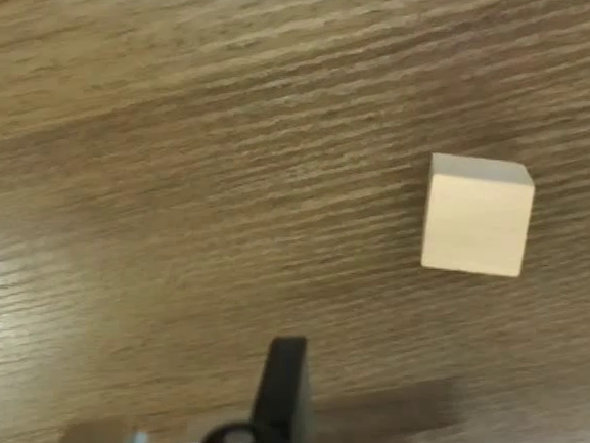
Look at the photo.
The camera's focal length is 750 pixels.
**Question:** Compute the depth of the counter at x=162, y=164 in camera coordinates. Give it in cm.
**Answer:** Roughly 26.7 centimetres.

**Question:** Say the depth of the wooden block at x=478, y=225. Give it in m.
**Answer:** I'd say 0.220 metres.

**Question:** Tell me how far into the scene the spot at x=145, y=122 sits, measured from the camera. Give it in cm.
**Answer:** About 26.4 centimetres from the camera.

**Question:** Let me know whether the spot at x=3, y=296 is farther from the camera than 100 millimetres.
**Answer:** Yes

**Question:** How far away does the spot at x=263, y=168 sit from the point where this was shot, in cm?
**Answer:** The depth is 26.0 centimetres.

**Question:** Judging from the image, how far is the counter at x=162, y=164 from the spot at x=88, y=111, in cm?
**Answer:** The distance is about 3.0 centimetres.

